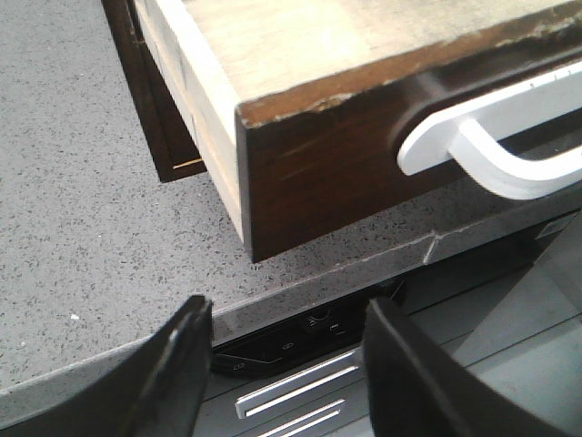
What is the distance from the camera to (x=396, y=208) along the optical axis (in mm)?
326

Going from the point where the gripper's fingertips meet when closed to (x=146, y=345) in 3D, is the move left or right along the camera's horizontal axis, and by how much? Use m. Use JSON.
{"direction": "left", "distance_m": 0.027}

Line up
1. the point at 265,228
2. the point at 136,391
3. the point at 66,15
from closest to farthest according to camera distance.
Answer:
the point at 136,391, the point at 265,228, the point at 66,15

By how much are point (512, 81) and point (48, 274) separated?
0.28 m

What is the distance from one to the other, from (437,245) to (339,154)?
196 mm

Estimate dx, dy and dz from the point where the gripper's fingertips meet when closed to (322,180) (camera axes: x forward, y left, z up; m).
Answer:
(0.036, -0.011, 0.040)

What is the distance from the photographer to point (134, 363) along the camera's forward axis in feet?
0.26

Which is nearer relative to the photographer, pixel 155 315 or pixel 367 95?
pixel 367 95

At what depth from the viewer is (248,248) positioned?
17.2cm

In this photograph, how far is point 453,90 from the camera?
0.481 feet

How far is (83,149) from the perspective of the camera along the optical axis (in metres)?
0.36

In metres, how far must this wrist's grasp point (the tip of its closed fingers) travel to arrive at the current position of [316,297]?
0.20

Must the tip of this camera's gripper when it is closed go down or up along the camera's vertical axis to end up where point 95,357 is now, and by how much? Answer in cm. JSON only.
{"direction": "down", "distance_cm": 5.7}

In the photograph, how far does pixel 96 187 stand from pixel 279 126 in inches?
10.06

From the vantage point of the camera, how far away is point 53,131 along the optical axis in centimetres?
37.1

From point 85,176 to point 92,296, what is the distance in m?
0.10

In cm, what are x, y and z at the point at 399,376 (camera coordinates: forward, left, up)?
(8.9, -2.1, -3.5)

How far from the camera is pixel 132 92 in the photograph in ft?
0.89

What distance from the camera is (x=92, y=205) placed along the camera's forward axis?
32.6cm

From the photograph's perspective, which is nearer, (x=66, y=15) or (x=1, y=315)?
(x=1, y=315)

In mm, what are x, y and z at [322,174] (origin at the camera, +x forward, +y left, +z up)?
(150, -10, 9)

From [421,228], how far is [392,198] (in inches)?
5.59

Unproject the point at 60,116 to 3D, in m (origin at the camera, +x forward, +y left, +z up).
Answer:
(0.381, 0.195, 0.070)

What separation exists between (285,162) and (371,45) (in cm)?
15.5

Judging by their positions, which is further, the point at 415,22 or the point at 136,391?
the point at 415,22

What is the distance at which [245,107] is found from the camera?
12.1 cm

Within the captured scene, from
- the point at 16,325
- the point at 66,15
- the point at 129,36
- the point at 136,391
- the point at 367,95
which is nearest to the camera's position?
the point at 136,391
